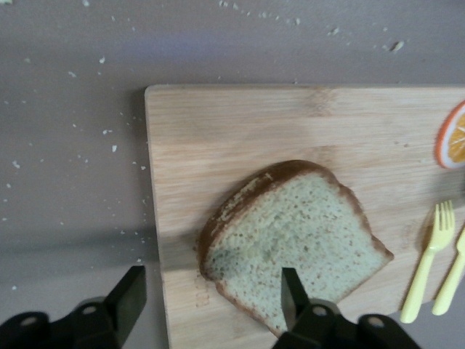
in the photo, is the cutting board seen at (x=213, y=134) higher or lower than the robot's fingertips Higher.
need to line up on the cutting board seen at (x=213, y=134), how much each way 0.0 cm left, then 8.3 cm up.
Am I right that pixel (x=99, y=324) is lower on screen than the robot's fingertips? Yes.
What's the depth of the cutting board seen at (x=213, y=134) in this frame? ~15.5 cm.
